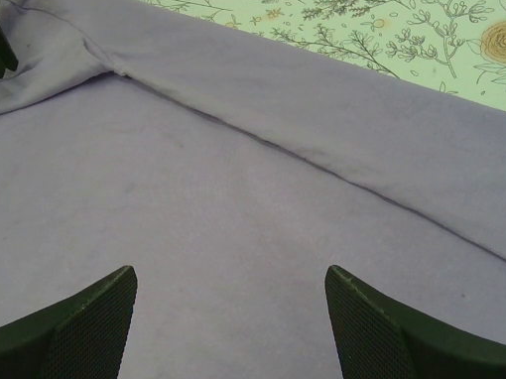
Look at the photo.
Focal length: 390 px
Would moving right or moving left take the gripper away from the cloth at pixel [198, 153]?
right
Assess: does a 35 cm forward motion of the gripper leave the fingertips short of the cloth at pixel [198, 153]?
no
